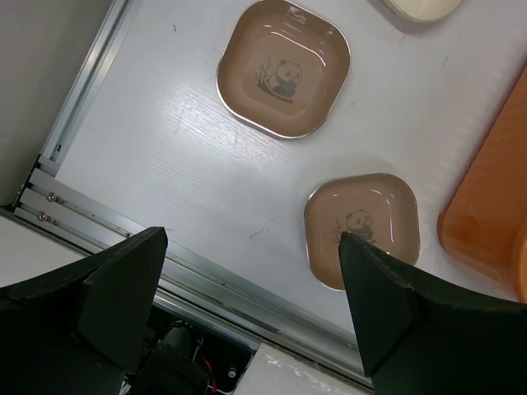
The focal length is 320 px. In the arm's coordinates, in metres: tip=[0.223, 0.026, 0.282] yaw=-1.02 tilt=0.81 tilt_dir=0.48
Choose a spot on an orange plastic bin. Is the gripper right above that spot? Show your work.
Orange plastic bin: pixel (482, 228)
Going straight down, the gripper lands at: (245, 196)
Gap right in the image ≈ 0.252 m
Gap up in the image ≈ -0.028 m
Image right, in the arm's axes = (cos(yaw), sin(yaw)) = (cos(-1.02), sin(-1.02)) = (0.523, -0.852)
Image up, in the arm's axes = (-sin(yaw), cos(yaw)) = (0.852, 0.523)
Move = gap right × image right + gap up × image up = 0.252 × (0.523, -0.852) + (-0.028) × (0.852, 0.523) = (0.108, -0.229) m
New position = tip + move = (0.223, 0.026) + (0.108, -0.229) = (0.331, -0.203) m
Length of the move = √(0.108² + (-0.229)²) = 0.253 m
Lined up (within 0.02 m)? 0.253 ≥ 0.02, so no
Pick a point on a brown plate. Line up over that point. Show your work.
Brown plate: pixel (284, 66)
Going straight down, the gripper lands at: (245, 196)
Gap right in the image ≈ 0.049 m
Gap up in the image ≈ 0.164 m
Image right, in the arm's axes = (cos(yaw), sin(yaw)) = (cos(-1.02), sin(-1.02)) = (0.523, -0.852)
Image up, in the arm's axes = (-sin(yaw), cos(yaw)) = (0.852, 0.523)
Move = gap right × image right + gap up × image up = 0.049 × (0.523, -0.852) + 0.164 × (0.852, 0.523) = (0.165, 0.044) m
New position = tip + move = (0.223, 0.026) + (0.165, 0.044) = (0.388, 0.070) m
Length of the move = √(0.165² + 0.044²) = 0.171 m
Lined up before the move (within 0.02 m)? 0.171 ≥ 0.02, so no
